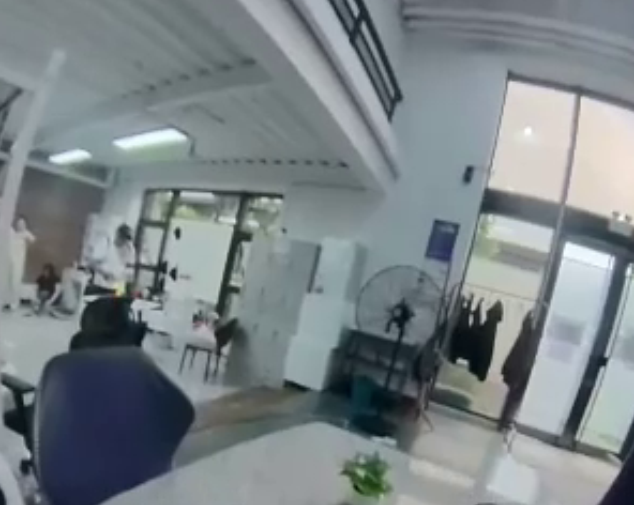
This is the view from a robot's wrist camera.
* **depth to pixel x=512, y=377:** 9 feet
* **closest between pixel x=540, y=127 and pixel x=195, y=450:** pixel x=195, y=450
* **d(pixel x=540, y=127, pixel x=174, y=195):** 18 feet
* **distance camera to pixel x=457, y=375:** 11 feet
